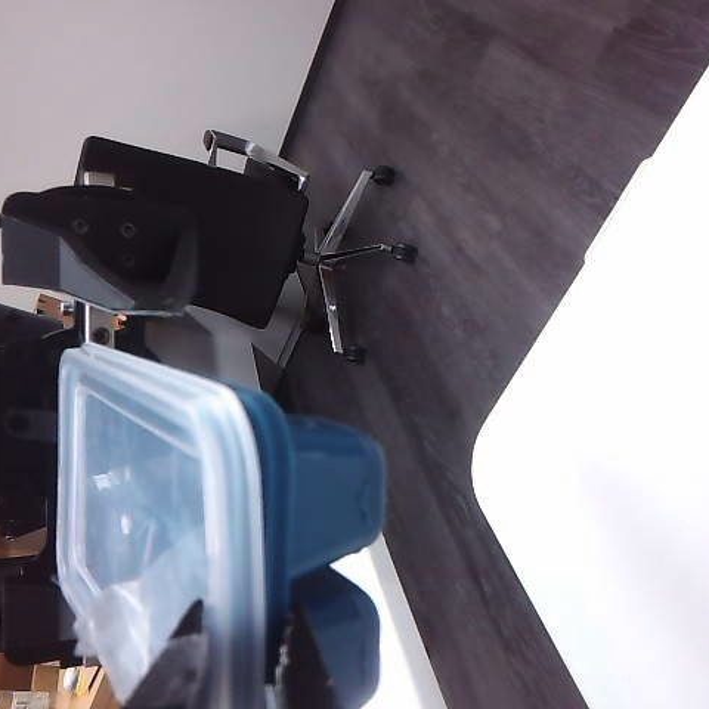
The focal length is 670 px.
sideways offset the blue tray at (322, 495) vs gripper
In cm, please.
Right: 1.1 centimeters.
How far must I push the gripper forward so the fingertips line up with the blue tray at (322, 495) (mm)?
29 millimeters.
